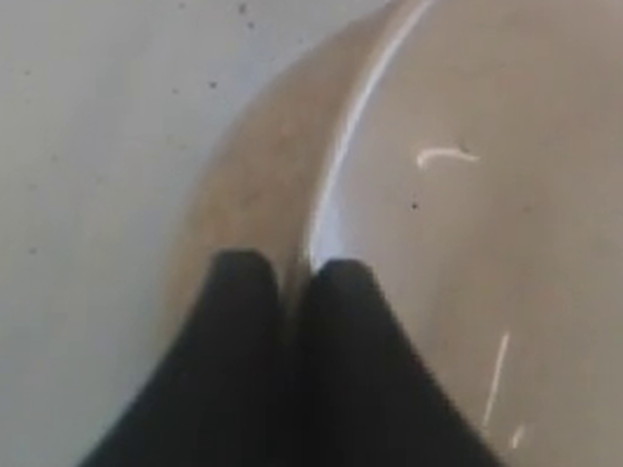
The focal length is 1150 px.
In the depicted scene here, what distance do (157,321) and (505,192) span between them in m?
0.063

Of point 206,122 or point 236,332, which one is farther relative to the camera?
point 206,122

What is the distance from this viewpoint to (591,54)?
183 millimetres

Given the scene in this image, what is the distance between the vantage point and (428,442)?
8.9 cm

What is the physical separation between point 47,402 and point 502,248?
7.8 cm

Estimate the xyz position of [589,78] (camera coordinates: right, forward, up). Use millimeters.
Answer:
(45, 186, 25)

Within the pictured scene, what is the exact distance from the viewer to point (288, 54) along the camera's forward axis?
215 millimetres

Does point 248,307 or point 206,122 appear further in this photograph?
point 206,122

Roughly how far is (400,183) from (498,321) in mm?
32

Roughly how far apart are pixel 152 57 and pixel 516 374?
0.082 metres

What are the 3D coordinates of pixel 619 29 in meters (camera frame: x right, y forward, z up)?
(0.049, 0.181, 0.032)

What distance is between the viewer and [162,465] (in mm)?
83

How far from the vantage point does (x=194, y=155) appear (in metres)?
0.203

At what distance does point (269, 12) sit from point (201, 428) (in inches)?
5.36

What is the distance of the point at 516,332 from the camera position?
0.646 ft

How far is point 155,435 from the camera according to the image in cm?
8.7

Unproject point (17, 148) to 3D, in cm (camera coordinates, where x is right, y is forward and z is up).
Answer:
(-4.7, 18.4, 1.4)

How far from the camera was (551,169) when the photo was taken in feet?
0.634

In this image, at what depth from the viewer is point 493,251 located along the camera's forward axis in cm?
19.5

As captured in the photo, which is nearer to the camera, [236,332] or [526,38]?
[236,332]

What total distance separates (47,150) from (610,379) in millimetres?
100
